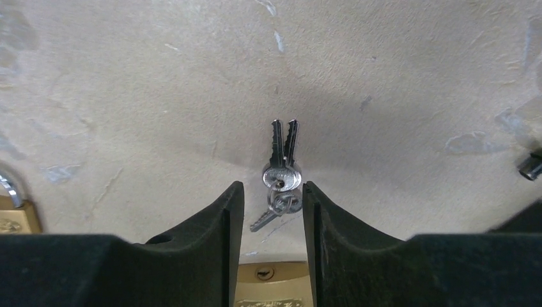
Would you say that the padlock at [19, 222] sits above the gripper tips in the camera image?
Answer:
no
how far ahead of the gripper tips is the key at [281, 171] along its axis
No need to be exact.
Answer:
about 0.01 m
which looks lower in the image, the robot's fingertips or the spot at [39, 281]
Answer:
the spot at [39, 281]
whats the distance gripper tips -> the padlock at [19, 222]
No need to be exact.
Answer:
about 0.17 m
